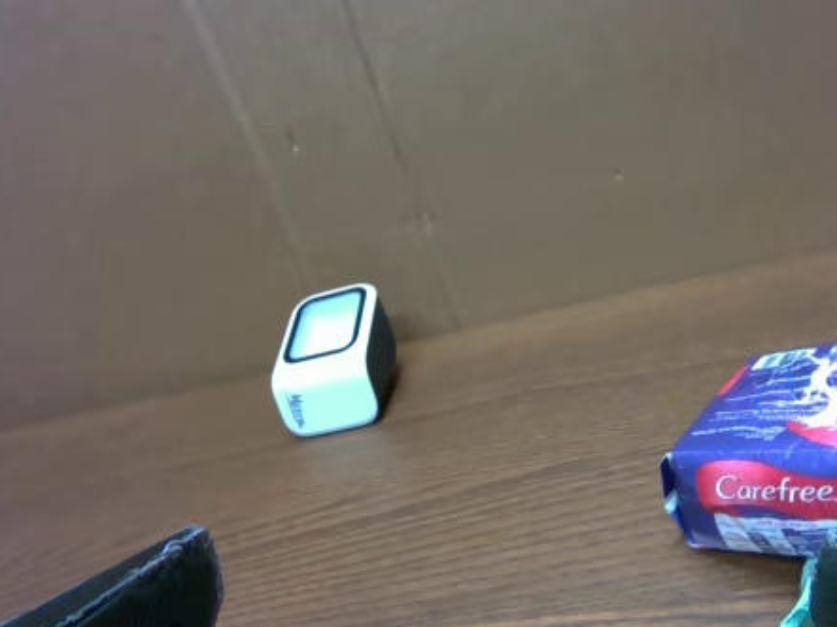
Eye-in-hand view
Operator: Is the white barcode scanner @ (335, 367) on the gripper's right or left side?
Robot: Left
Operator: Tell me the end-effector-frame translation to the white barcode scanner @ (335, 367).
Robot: 6.0 inches to the left / 6.6 inches down / 15.3 inches forward
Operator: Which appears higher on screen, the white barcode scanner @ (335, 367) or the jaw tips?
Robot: The white barcode scanner @ (335, 367)
